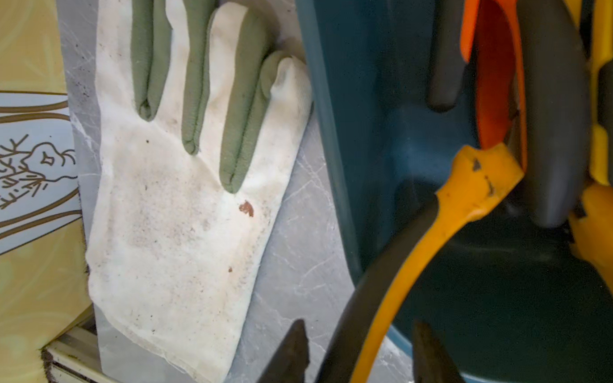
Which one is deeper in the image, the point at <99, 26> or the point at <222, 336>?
point at <222, 336>
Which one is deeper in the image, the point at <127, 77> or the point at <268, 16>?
point at <127, 77>
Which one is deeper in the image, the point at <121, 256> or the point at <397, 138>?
point at <121, 256>
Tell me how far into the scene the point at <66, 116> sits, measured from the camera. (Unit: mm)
311
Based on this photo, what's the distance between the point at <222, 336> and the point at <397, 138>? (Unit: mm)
192
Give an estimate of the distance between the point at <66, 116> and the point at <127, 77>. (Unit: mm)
161
